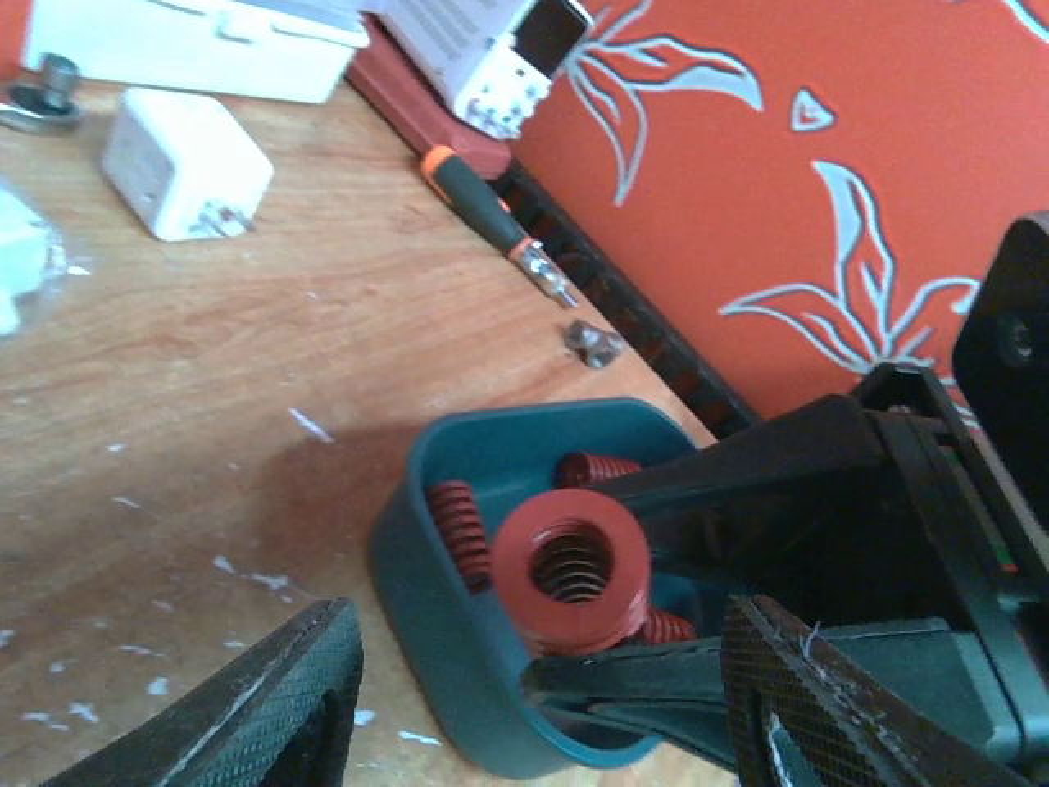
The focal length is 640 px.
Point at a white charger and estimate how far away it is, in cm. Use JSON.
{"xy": [184, 161], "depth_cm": 31.5}
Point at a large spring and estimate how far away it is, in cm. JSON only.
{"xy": [572, 569], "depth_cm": 12.7}
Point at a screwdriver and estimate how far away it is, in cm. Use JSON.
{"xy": [492, 205], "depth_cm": 57.4}
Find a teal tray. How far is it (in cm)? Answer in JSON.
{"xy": [430, 576], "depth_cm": 25.1}
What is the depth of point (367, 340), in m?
0.402
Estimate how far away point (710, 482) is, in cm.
13.5
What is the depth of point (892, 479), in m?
0.134
